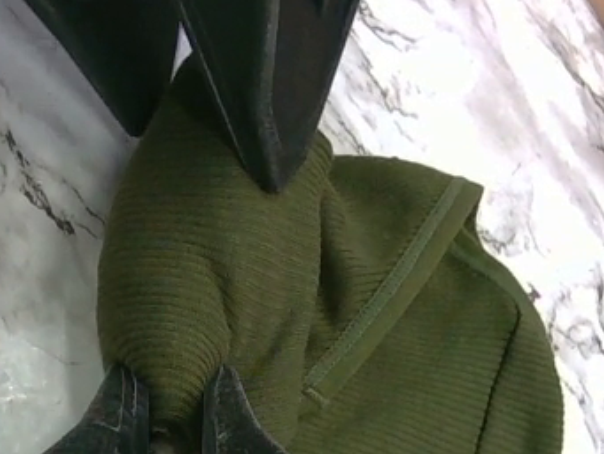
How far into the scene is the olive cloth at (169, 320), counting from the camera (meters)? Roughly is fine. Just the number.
0.13
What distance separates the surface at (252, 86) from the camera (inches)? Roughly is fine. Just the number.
5
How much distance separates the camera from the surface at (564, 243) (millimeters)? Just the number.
258
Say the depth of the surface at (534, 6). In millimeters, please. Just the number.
308
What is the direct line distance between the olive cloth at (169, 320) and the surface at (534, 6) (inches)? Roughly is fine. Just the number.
9
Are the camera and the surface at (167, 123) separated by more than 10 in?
no
